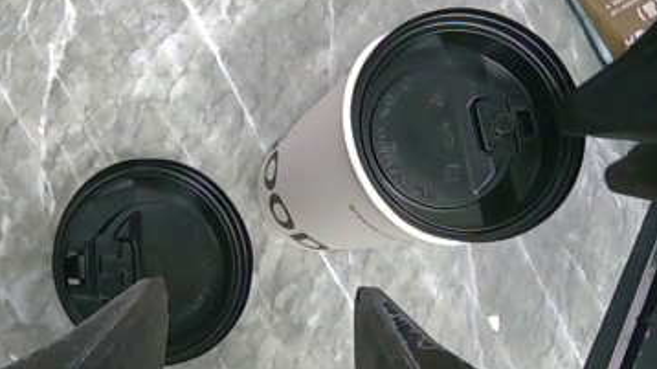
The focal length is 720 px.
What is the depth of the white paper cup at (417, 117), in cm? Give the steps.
Real size ≈ 8.5 cm
Edge pixels: (413, 21), (424, 241)
Size in pixels = √((424 − 413)² + (241 − 21)²) = 220 px
Depth = focal length × real size ÷ size in pixels = 720 × 8.5 ÷ 220 = 27.8 cm
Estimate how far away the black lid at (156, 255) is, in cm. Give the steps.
Real size ≈ 9.1 cm
Edge pixels: (63, 213), (247, 296)
Size in pixels = √((247 − 63)² + (296 − 213)²) = 202 px
Depth = focal length × real size ÷ size in pixels = 720 × 9.1 ÷ 202 = 32.4 cm
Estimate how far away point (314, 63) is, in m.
0.397
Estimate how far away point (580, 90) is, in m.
0.258
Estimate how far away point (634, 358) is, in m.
0.467
